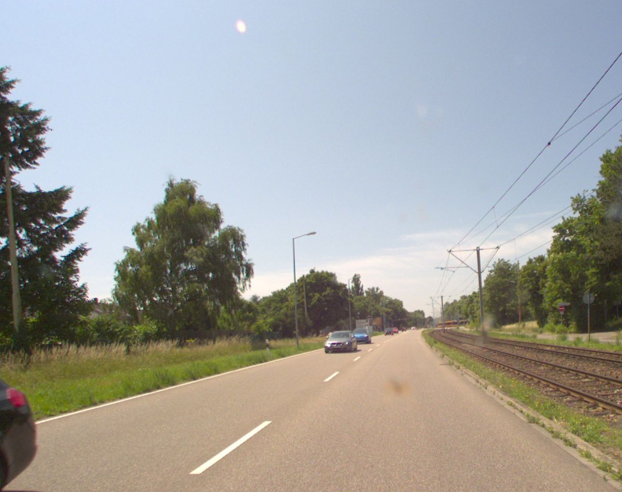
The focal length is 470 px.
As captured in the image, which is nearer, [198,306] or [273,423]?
[273,423]

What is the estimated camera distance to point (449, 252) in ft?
117

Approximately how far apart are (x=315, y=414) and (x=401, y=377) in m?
6.61

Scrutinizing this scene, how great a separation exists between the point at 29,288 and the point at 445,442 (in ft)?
85.7

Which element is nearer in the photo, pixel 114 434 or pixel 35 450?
pixel 35 450

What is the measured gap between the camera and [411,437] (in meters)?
5.83

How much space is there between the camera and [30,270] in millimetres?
27995

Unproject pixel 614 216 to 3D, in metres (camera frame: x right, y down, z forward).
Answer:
(22.29, -2.32, 32.41)

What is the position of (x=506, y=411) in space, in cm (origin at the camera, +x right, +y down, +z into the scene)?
(342, 281, 756)

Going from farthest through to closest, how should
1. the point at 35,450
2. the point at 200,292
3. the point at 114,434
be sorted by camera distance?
the point at 200,292 → the point at 114,434 → the point at 35,450

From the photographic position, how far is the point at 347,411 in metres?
8.20

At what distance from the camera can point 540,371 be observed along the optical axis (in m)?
13.4

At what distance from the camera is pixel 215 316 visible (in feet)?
152

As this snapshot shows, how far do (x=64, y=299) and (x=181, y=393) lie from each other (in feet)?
65.3

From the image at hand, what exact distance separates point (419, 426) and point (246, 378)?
9.35 metres

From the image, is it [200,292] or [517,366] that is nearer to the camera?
[517,366]

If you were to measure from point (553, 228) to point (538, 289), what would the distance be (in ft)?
76.4

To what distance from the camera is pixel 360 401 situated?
9.30 m

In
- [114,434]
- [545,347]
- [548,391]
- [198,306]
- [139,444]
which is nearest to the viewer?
[139,444]

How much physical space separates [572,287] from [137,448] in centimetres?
4735

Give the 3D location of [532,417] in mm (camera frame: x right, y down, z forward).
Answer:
(3475, 2614, 6683)

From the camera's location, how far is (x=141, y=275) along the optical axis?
43.1 metres

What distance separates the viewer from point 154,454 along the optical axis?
5933 millimetres
